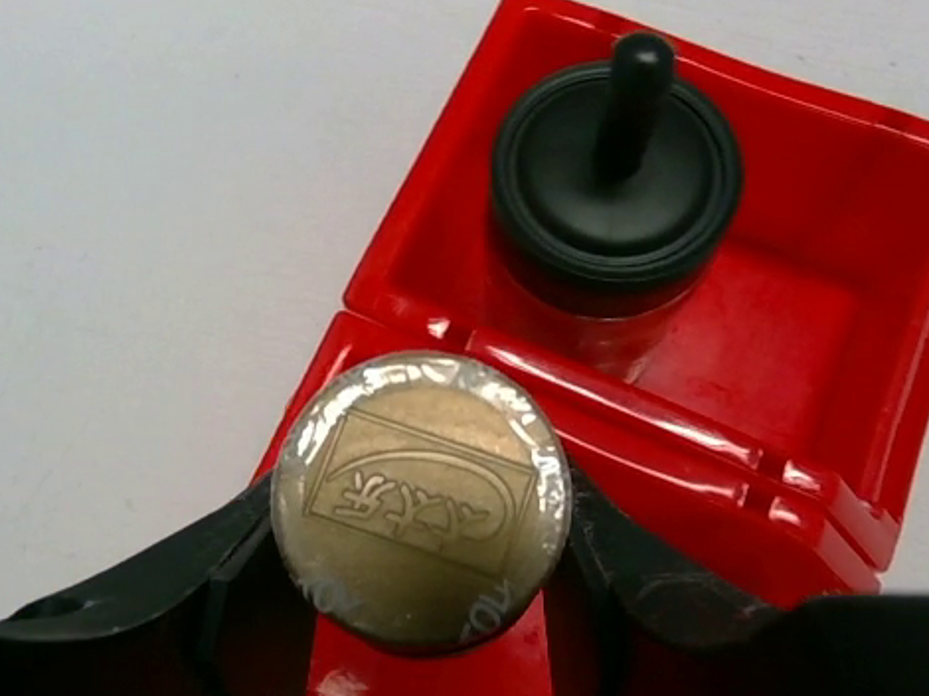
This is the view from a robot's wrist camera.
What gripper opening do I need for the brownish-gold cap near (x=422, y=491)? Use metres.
0.035 metres

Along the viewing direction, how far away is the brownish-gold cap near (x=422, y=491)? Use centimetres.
9.0 centimetres

